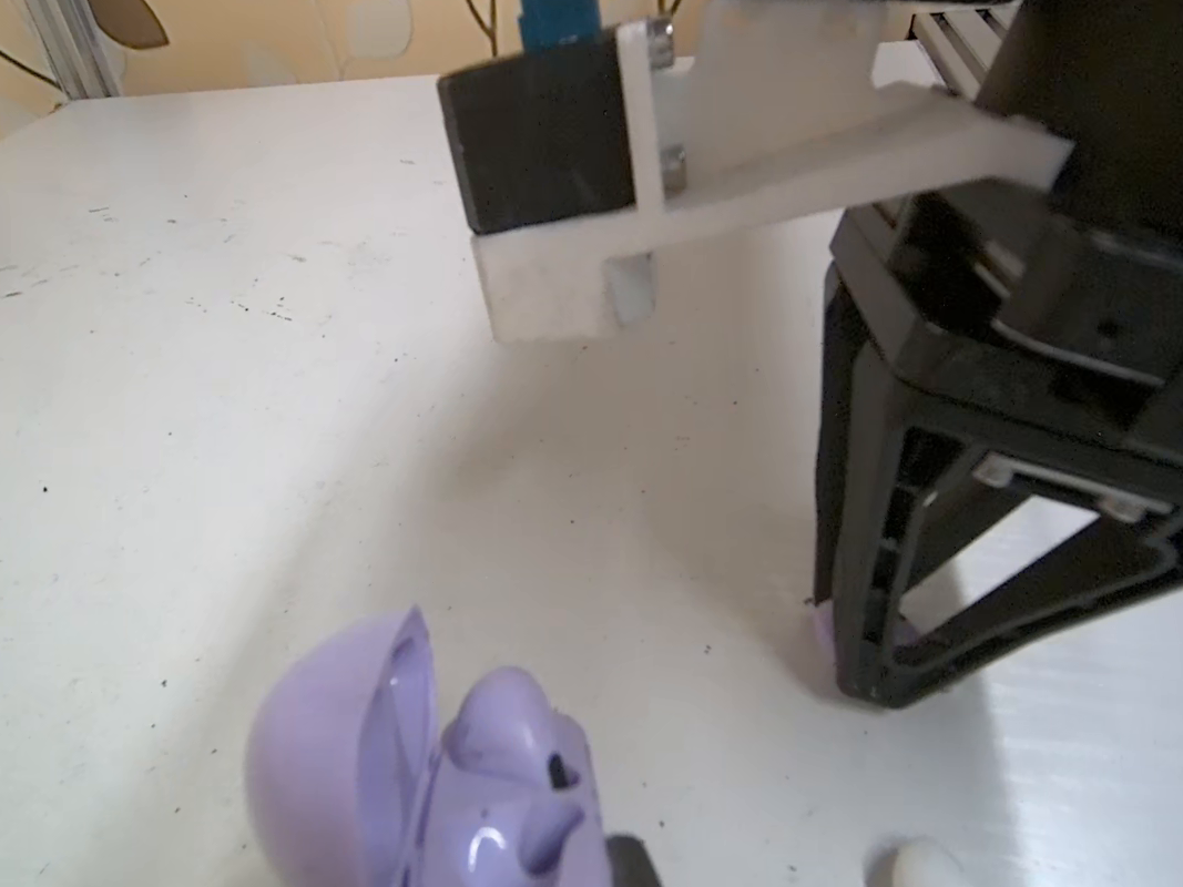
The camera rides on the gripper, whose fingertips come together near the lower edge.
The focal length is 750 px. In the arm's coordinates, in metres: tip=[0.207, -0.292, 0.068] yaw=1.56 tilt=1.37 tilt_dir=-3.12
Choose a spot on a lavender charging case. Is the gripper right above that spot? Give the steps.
Lavender charging case: at (414, 825)
Spot straight below the gripper: (513, 875)
Offset right in the image ~ -0.010 m
Offset up in the image ~ 0.000 m
Image right, in the arm's axes = (cos(yaw), sin(yaw)) = (cos(1.56), sin(1.56)) = (0.011, 1.000)
Image up, in the arm's axes = (-sin(yaw), cos(yaw)) = (-1.000, 0.011)
Move = offset right * image right + offset up * image up = -0.010 * (0.011, 1.000) + 0.000 * (-1.000, 0.011) = (0.000, -0.010) m
New position = tip + move = (0.207, -0.292) + (0.000, -0.010) = (0.207, -0.302) m
Length of the move = sqrt(0.000**2 + (-0.010)**2) = 0.010 m
Lined up (within 0.02 m)? 0.010 < 0.02, so yes
